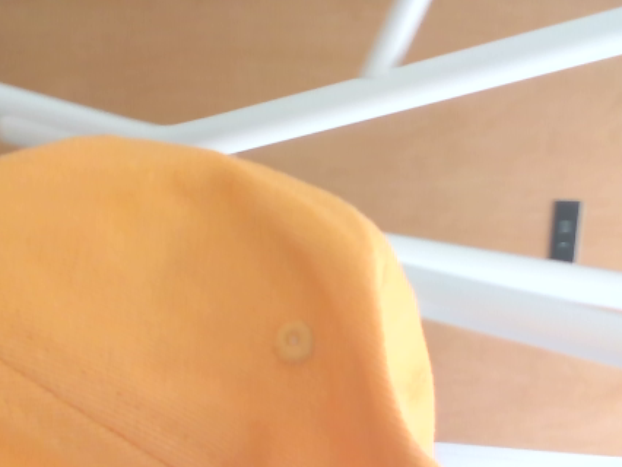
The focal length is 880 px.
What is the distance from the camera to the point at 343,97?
376 mm

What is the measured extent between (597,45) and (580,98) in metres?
1.330

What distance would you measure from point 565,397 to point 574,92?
0.613 meters

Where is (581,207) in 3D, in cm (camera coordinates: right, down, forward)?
(49.7, -4.7, 164.2)

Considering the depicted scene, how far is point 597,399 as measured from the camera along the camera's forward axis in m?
1.789

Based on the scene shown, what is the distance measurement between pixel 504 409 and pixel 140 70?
99.8cm

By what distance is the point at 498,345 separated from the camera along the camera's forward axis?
5.943 feet

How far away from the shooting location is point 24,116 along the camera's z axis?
39.7 centimetres

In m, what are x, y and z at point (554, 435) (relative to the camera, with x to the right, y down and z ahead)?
(0.489, 0.407, 1.821)

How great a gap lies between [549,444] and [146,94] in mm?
1070

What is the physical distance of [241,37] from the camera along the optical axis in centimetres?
167.7

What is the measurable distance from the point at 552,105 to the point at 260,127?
1.339 m

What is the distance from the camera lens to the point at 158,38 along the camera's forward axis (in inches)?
66.85

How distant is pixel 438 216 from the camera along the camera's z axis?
5.573 ft

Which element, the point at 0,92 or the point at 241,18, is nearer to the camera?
the point at 0,92

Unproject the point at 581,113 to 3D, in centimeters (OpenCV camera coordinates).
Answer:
(49.2, -22.0, 162.2)

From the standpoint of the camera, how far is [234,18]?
1672mm

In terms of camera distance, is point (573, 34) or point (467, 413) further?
point (467, 413)

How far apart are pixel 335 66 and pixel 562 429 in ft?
2.817

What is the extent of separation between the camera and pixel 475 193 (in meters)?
1.678
